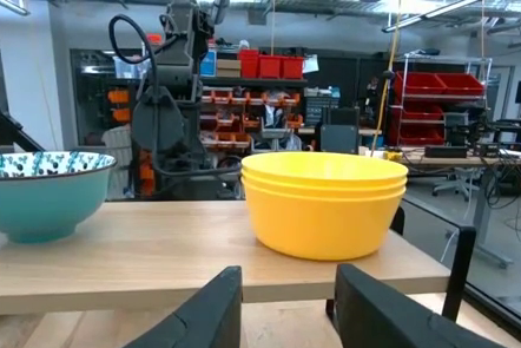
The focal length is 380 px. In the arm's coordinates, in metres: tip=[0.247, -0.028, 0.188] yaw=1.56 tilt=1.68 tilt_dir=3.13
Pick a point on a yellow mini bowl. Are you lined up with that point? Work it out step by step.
Yellow mini bowl: at (291, 189)
Going straight down, the gripper lands: below the image
Offset right in the image ≈ 0.017 m
Offset up in the image ≈ 0.142 m
Image right, in the arm's axes = (cos(yaw), sin(yaw)) = (cos(1.56), sin(1.56)) = (0.011, 1.000)
Image up, in the arm's axes = (-sin(yaw), cos(yaw)) = (-1.000, 0.011)
Move = offset right × image right + offset up × image up = 0.017 × (0.011, 1.000) + 0.142 × (-1.000, 0.011) = (-0.142, 0.019) m
Target = tip + move = (0.247, -0.028) + (-0.142, 0.019) = (0.105, -0.009) m
Distance to move = √((-0.142)² + 0.019²) = 0.143 m
Lined up (within 0.02 m)? 0.143 ≥ 0.02, so no
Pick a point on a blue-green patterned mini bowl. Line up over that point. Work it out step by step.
Blue-green patterned mini bowl: at (25, 195)
Going straight down, the gripper lands: below the image
Offset right in the image ≈ -0.162 m
Offset up in the image ≈ 0.147 m
Image right, in the arm's axes = (cos(yaw), sin(yaw)) = (cos(1.56), sin(1.56)) = (0.011, 1.000)
Image up, in the arm's axes = (-sin(yaw), cos(yaw)) = (-1.000, 0.011)
Move = offset right × image right + offset up × image up = -0.162 × (0.011, 1.000) + 0.147 × (-1.000, 0.011) = (-0.149, -0.160) m
Target = tip + move = (0.247, -0.028) + (-0.149, -0.160) = (0.098, -0.188) m
Distance to move = √((-0.149)² + (-0.160)²) = 0.219 m
Lined up before the move (within 0.02 m)? 0.219 ≥ 0.02, so no
